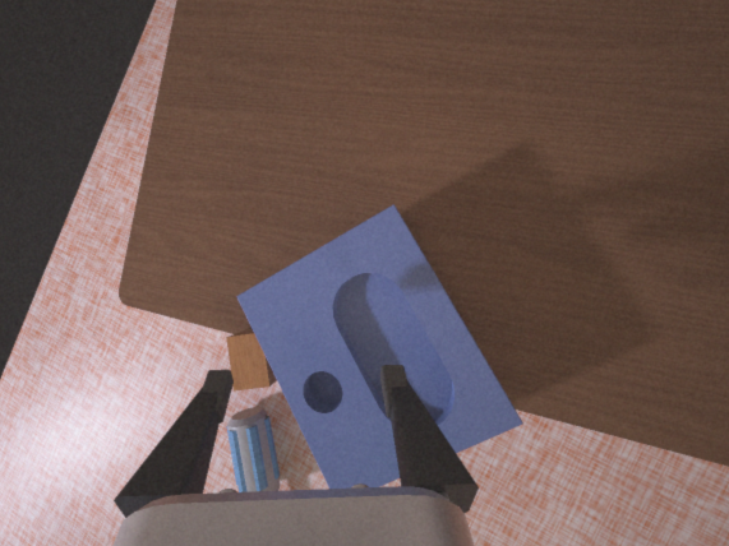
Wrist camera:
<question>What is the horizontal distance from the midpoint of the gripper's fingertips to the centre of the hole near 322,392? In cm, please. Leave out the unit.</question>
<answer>2.1</answer>
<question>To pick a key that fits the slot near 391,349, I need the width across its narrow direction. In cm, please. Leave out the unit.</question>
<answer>3.9</answer>
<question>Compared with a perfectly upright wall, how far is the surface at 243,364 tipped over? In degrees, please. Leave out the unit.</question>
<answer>90</answer>
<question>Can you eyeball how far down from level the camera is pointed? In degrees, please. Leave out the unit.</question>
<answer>82</answer>
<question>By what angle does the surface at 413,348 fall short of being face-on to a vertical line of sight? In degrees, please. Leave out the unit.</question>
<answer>0</answer>
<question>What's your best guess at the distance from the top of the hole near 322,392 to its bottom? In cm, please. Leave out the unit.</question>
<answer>1.1</answer>
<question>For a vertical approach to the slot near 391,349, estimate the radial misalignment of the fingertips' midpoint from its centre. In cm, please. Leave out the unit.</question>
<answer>3.3</answer>
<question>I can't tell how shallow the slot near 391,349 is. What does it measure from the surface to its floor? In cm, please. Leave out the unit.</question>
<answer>1.0</answer>
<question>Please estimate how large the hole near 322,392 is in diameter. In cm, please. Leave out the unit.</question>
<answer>2.1</answer>
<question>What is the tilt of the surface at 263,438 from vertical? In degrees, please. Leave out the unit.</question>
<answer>22</answer>
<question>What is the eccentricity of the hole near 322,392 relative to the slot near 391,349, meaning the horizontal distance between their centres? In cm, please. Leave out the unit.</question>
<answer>4.3</answer>
